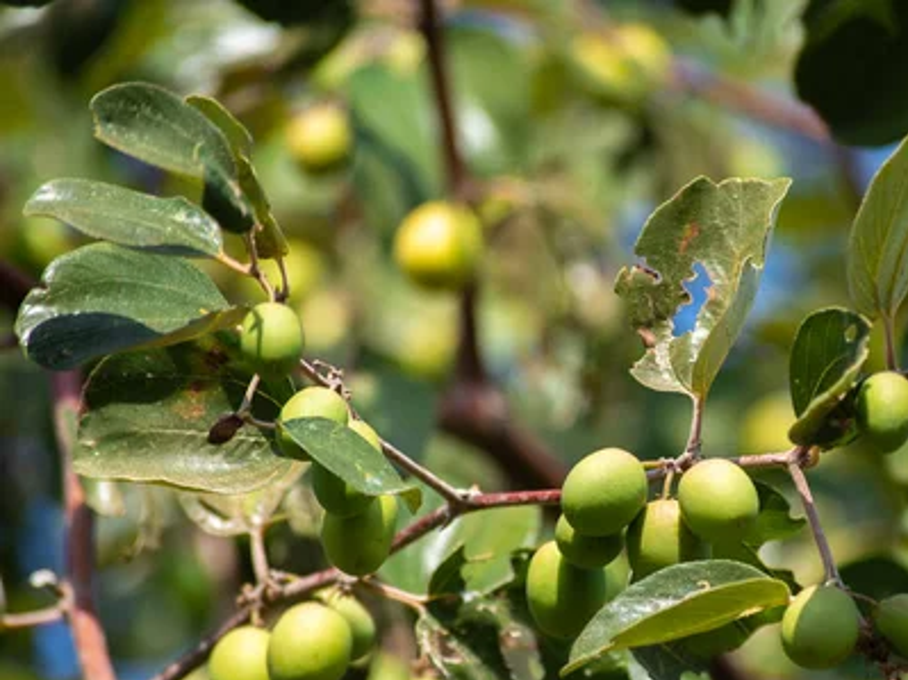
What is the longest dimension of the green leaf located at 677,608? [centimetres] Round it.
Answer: 4
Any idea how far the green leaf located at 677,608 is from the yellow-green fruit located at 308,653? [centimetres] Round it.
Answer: 10
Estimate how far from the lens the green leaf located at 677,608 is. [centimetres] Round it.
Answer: 46
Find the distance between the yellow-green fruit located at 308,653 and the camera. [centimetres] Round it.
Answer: 52
